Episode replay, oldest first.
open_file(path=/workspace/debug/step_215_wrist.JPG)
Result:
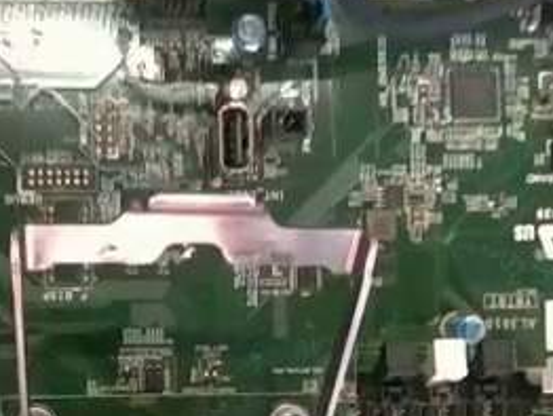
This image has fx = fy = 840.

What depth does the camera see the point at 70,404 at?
17.5 cm.
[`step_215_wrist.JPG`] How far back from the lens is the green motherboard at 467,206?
20.2 cm.
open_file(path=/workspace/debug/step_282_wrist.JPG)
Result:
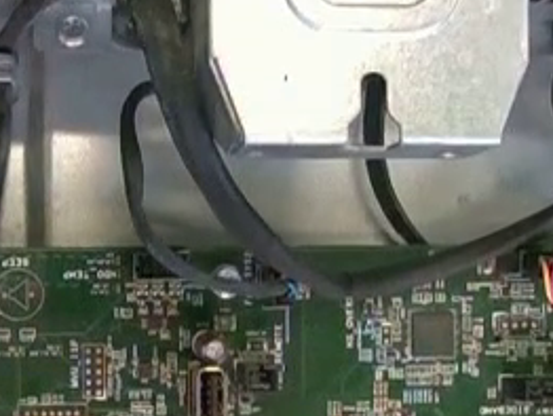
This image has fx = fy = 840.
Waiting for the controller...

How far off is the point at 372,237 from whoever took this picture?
22.9 cm.
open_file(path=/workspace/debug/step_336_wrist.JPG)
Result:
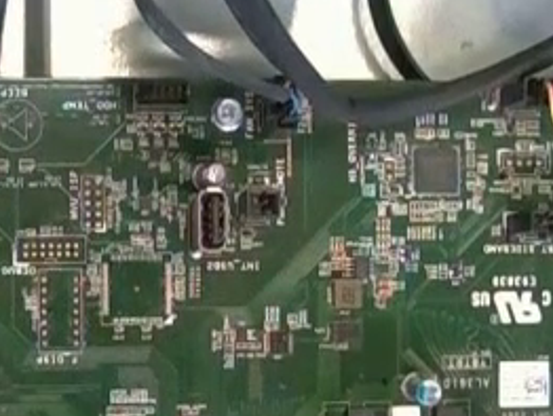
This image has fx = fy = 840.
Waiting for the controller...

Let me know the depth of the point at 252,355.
20.3 cm.
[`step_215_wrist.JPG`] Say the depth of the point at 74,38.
18.7 cm.
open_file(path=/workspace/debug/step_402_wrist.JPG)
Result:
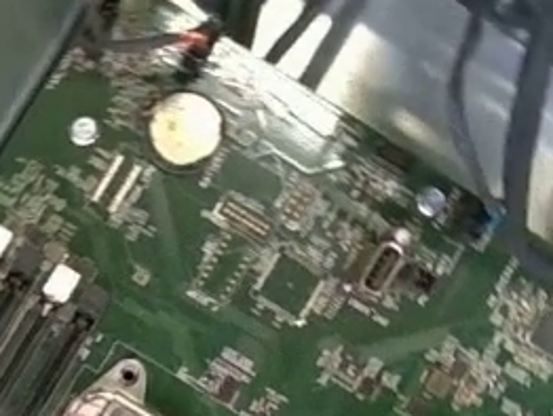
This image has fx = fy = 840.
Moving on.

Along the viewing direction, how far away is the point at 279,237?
24.2 cm.
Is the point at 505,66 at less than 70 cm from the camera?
Yes.
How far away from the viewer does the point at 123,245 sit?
23.2 cm.
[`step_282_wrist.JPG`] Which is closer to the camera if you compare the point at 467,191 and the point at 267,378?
The point at 267,378.
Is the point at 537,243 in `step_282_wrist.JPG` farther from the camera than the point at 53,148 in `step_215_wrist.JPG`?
Yes.
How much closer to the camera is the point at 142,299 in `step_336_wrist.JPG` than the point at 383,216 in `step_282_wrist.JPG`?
3.2 cm.
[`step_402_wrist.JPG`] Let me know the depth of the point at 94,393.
22.1 cm.
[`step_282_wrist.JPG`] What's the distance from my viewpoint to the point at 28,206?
21.1 cm.
